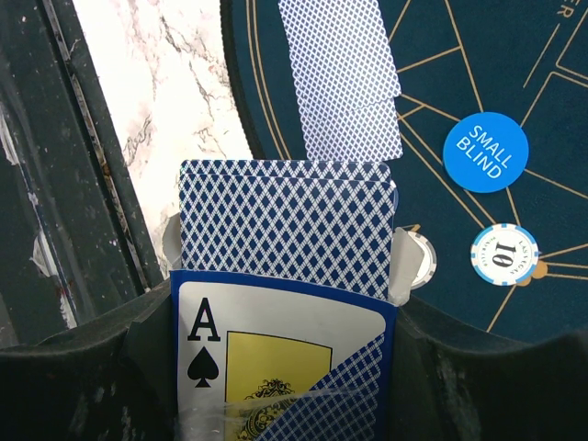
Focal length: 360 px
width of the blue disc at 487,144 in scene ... 5 cm
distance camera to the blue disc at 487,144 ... 22 cm
